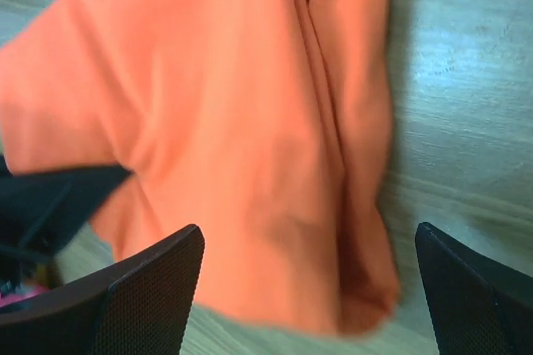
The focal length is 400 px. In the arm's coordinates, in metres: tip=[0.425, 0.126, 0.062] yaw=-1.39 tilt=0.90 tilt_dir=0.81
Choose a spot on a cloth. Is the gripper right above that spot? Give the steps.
Cloth: pixel (215, 67)
Going straight down, the gripper lands at: (339, 218)
Gap right in the picture: about -0.064 m
Gap up in the picture: about 0.065 m
Picture right, in the arm's axes = (cos(yaw), sin(yaw)) = (cos(-1.39), sin(-1.39)) = (0.180, -0.984)
Picture up, in the arm's axes = (-sin(yaw), cos(yaw)) = (0.984, 0.180)
Move = gap right * picture right + gap up * picture up = -0.064 * (0.180, -0.984) + 0.065 * (0.984, 0.180) = (0.052, 0.075) m
New position = tip + move = (0.425, 0.126) + (0.052, 0.075) = (0.477, 0.201) m
Length of the move = sqrt(0.052^2 + 0.075^2) = 0.091 m
Lined up (within 0.02 m)? 0.091 >= 0.02, so no
